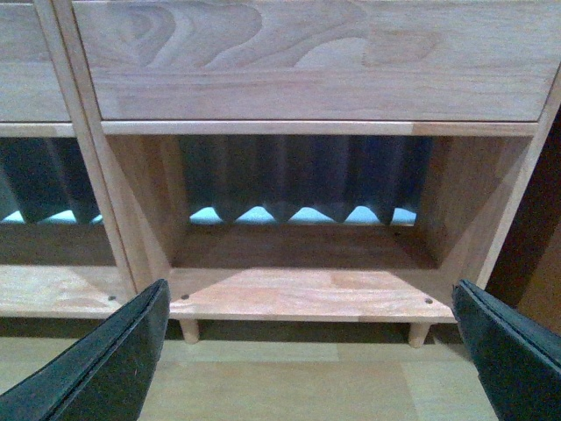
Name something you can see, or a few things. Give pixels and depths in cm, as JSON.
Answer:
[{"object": "pale wood floor", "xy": [280, 382], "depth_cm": 65.4}]

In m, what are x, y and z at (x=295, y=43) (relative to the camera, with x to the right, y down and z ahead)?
(0.016, -0.178, 0.361)

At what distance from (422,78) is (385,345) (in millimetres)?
544

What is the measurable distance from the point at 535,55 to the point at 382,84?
6.30 inches

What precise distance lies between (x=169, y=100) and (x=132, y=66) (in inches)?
1.97

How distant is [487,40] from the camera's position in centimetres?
35.4

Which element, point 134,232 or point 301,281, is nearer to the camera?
point 134,232

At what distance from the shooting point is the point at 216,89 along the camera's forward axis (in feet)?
1.26

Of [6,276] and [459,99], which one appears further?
[6,276]

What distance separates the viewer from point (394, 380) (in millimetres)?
656

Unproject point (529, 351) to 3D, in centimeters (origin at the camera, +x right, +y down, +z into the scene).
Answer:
(5.3, 2.9, 7.4)

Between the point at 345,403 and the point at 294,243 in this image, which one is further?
the point at 294,243

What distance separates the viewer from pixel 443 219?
662 millimetres

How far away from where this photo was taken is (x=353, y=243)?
79.4 centimetres

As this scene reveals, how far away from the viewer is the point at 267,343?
725 millimetres

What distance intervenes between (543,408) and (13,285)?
82.9 cm

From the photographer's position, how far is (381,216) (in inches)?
32.31

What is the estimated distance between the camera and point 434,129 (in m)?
0.40
